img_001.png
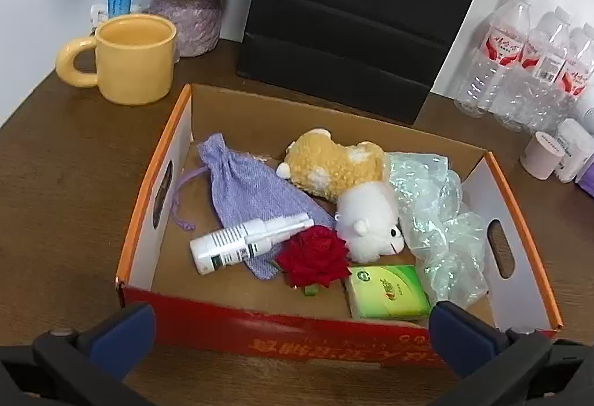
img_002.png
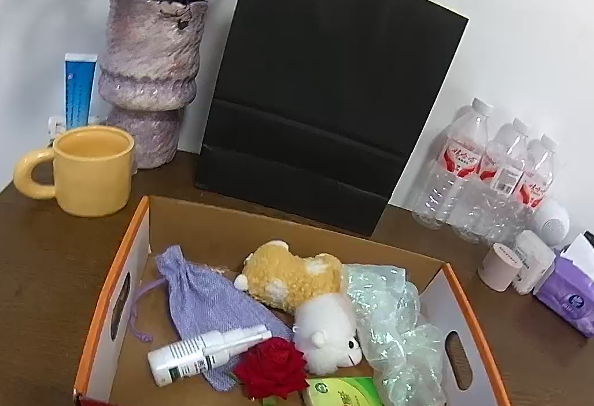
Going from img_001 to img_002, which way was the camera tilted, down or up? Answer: up
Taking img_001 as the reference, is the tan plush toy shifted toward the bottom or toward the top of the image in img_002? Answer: toward the bottom
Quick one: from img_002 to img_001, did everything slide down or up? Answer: up
